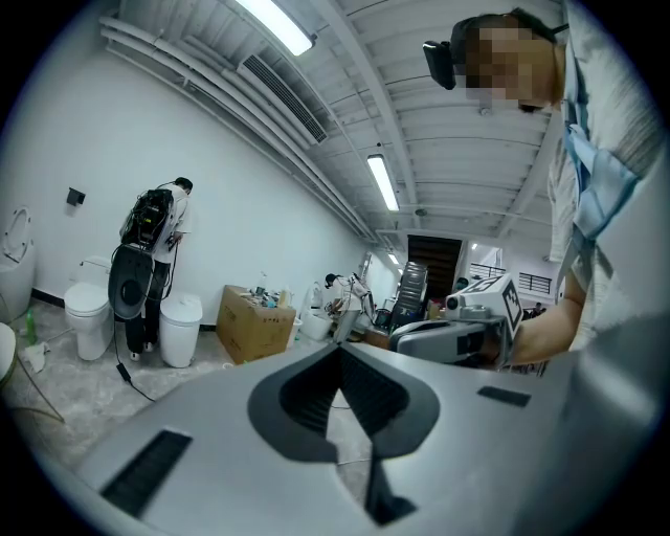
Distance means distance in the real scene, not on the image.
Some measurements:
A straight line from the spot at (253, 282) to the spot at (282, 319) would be 3 feet long.
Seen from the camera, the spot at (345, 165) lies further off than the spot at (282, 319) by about 2 feet.
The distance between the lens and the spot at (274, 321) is 5 feet.
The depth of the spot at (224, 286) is 6 feet.
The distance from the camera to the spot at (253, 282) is 7 feet.
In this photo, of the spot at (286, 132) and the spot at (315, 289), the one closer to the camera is the spot at (286, 132).
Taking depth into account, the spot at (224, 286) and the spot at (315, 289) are 5 feet apart.
